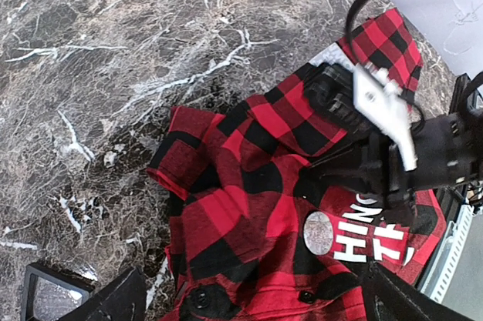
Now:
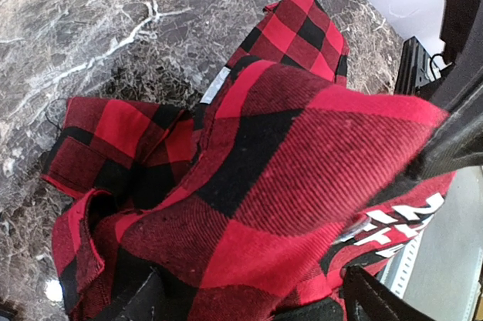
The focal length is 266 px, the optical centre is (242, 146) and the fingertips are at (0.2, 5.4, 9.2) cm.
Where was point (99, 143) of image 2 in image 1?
[205, 148]
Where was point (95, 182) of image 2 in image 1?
[197, 180]
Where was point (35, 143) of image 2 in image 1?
[137, 141]
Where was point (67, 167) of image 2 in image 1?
[176, 165]
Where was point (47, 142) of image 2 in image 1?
[150, 142]
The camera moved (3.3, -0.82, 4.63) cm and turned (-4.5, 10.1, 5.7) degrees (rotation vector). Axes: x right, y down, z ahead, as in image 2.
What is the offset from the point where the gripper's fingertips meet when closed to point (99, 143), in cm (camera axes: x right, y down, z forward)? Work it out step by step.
Match in image 1: (205, 148)
Lens distortion: too large to triangulate
Depth ≈ 18.5 cm
Right of the camera ≈ -11.1 cm
Down from the camera ≈ -0.2 cm
Offset = (right, down, depth) - fingertips = (-11.1, -0.2, 18.5) - (0.2, 5.4, 9.2) = (-11.3, -5.6, 9.3) cm
Would the fingertips close on that exact spot? no
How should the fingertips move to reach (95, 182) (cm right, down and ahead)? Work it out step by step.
Match in image 1: (197, 180)
Lens distortion: too large to triangulate
Depth ≈ 18.2 cm
Right of the camera ≈ -11.4 cm
Down from the camera ≈ 2.7 cm
Offset = (right, down, depth) - fingertips = (-11.4, 2.7, 18.2) - (0.2, 5.4, 9.2) = (-11.6, -2.7, 9.0) cm
Would the fingertips close on that exact spot? no
